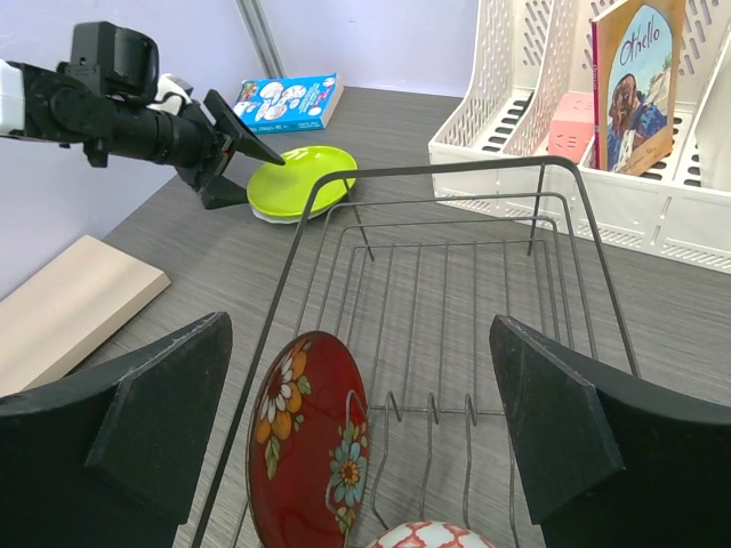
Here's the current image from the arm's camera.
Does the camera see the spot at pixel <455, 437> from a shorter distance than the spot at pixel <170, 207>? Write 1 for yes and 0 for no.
1
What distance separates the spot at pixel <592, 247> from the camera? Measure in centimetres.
46.9
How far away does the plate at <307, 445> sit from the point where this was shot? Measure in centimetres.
31.5
